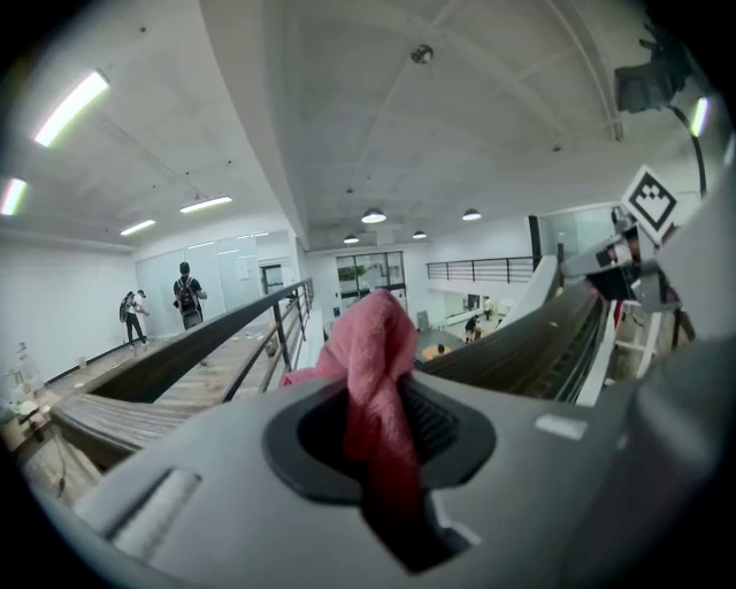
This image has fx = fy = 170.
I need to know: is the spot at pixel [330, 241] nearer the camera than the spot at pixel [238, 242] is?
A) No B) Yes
A

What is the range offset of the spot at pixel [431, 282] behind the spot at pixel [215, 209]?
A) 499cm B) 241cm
A

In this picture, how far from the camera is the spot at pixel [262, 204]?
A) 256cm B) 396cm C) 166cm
B

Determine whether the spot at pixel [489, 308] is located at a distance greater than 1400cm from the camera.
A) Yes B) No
B

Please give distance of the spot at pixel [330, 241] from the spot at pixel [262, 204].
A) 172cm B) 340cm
B

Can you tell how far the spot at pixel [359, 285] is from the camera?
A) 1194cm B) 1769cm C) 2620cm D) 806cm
D

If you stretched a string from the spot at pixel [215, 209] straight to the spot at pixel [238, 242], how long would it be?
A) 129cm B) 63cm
A

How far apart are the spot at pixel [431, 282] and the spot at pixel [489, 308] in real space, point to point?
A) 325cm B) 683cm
A

